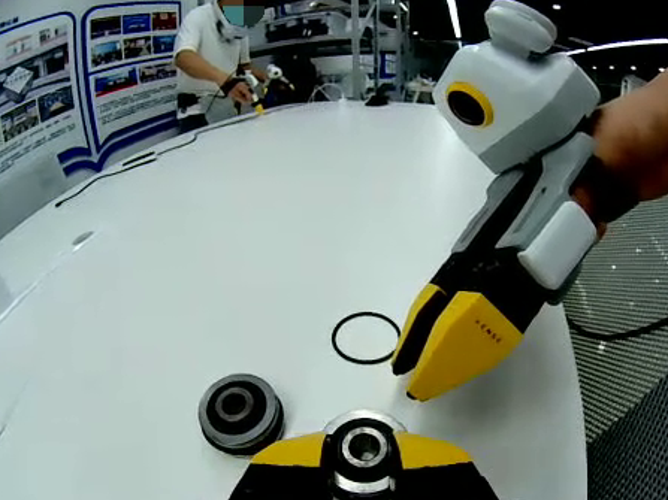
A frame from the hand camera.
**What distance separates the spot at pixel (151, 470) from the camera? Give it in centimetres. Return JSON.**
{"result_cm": 11.7}

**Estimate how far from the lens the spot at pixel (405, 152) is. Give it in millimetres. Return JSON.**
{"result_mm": 557}

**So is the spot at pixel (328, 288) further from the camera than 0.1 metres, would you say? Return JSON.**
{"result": true}

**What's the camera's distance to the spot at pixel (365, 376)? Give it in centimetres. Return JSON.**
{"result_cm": 16.8}

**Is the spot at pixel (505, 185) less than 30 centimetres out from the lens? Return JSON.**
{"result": true}

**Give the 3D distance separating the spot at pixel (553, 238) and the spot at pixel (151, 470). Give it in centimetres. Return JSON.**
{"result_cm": 21.7}

